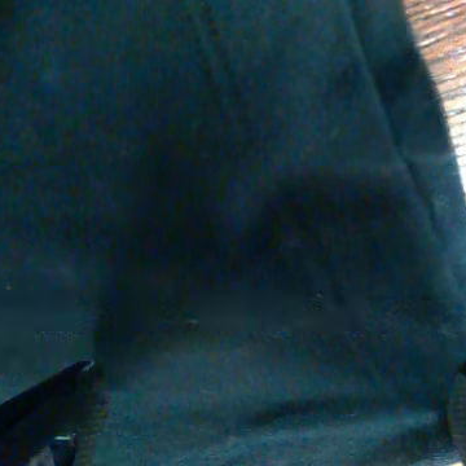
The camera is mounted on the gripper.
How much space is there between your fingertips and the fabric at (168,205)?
I estimate 47 mm.

